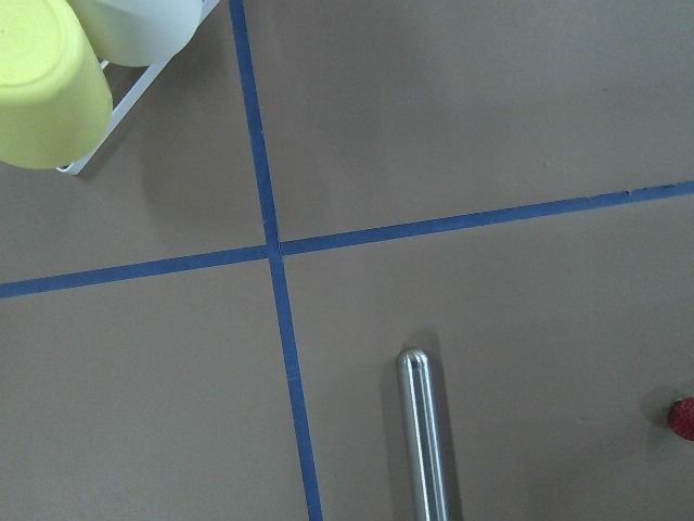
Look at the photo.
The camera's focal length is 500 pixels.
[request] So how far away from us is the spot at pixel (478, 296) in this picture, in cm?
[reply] 36.9
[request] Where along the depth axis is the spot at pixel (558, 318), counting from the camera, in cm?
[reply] 37.3
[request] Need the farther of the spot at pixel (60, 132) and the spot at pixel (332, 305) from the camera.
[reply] spot at pixel (332, 305)
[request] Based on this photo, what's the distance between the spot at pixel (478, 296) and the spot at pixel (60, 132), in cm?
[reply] 28.0
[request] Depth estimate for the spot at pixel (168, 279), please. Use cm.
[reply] 35.4
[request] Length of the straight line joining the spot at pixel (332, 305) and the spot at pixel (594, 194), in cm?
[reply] 21.0
